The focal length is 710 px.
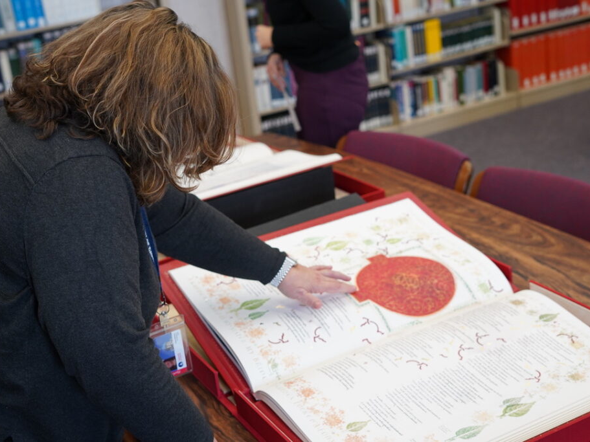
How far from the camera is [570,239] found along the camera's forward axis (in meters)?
1.48

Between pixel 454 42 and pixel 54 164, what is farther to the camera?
pixel 454 42

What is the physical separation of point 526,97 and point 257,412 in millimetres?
4899

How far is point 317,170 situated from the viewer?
172 cm

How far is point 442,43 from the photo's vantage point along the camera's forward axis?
5.04 meters

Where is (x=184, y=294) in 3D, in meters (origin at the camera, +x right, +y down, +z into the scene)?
(-0.21, 0.14, 1.33)

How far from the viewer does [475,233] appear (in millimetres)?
1557

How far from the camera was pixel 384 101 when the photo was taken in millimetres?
4962

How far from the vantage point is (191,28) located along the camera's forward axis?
0.95 metres

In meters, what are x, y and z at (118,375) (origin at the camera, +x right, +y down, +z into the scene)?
(-0.21, 0.18, 0.83)

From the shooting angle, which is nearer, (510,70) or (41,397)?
(41,397)

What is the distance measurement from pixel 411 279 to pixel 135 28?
691 millimetres

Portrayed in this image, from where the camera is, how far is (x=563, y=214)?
1649mm

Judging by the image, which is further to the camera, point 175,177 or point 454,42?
point 454,42

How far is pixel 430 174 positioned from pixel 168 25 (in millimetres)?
1328

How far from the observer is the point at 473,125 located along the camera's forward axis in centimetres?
524

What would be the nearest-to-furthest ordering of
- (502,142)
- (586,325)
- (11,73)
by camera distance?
1. (586,325)
2. (11,73)
3. (502,142)

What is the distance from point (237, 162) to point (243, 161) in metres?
0.02

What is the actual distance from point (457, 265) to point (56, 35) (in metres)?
3.39

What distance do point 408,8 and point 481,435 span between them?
431cm

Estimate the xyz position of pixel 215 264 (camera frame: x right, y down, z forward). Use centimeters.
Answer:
(-14, 8, 126)

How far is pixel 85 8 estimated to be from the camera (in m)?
4.06

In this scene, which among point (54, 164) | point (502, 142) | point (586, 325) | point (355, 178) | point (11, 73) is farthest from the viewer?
point (502, 142)
